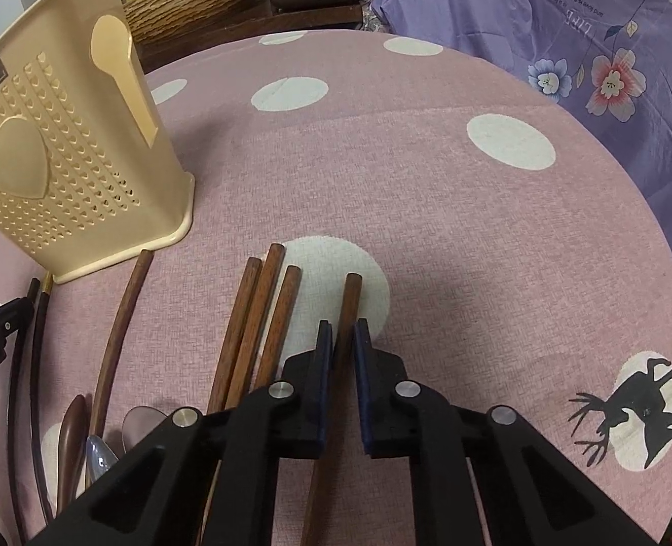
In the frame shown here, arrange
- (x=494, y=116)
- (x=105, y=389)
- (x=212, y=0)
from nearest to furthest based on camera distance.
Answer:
(x=105, y=389) < (x=494, y=116) < (x=212, y=0)

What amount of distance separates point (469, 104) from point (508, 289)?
0.169 metres

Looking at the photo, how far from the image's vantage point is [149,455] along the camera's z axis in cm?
5.2

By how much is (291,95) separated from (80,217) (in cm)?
19.9

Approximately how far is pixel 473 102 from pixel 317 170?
15.2cm

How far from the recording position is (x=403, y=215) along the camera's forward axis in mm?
162

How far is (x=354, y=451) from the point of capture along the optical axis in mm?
108

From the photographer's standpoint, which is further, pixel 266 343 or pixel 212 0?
pixel 212 0

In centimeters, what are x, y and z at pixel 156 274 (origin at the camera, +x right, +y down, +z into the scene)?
(-10.4, 0.2, 16.0)

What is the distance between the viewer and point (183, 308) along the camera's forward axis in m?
0.147

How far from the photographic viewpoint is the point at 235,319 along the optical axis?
0.448ft

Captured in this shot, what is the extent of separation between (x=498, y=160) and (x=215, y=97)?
268 millimetres

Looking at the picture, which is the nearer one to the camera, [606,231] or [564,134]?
[606,231]

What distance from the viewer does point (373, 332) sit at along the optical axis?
0.132 metres

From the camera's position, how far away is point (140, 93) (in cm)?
11.9

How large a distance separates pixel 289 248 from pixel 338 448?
0.325 ft

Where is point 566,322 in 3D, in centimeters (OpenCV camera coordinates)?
(11.2, 2.7, 12.1)

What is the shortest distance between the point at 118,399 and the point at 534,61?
3.016ft

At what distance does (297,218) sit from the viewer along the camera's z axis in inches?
6.62

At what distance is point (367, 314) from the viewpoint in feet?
0.449

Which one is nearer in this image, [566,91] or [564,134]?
[564,134]

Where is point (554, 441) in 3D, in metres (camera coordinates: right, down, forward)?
(0.093, 0.075, 0.095)

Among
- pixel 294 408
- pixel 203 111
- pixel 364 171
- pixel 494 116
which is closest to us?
pixel 294 408
